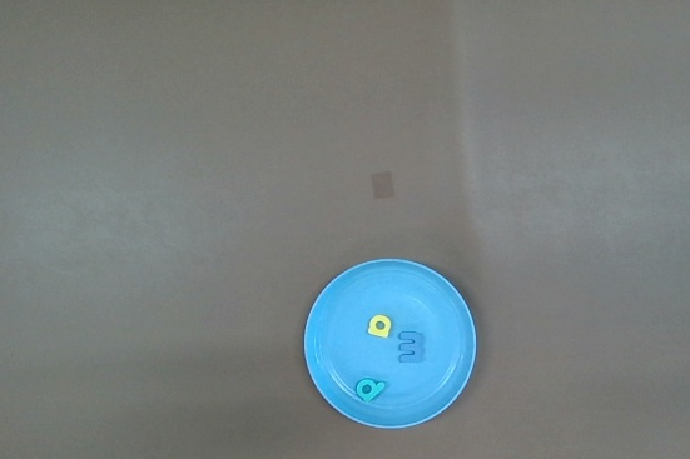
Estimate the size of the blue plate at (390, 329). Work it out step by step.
Actual span ≈ 19.8 cm
Opposite edges: (304, 343), (475, 343)
Span in pixels = 475 - 304 = 171 px
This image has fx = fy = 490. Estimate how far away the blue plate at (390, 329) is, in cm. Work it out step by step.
Distance = focal length * actual span / span in pixels = 490 * 19.8 / 171 = 56.7 cm
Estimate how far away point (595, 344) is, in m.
0.58
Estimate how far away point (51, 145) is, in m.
0.58
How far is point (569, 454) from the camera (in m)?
0.59
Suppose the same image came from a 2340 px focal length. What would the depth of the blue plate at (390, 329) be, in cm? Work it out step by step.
Distance = focal length * actual span / span in pixels = 2340 * 19.8 / 171 = 270.9 cm
